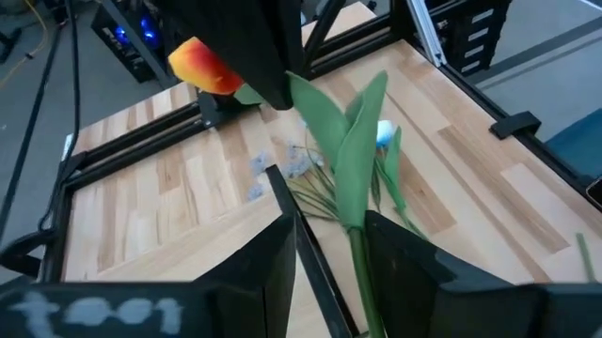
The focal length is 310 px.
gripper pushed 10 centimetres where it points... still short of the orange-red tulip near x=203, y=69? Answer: No
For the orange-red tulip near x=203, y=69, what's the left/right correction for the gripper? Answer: 5.8 centimetres left
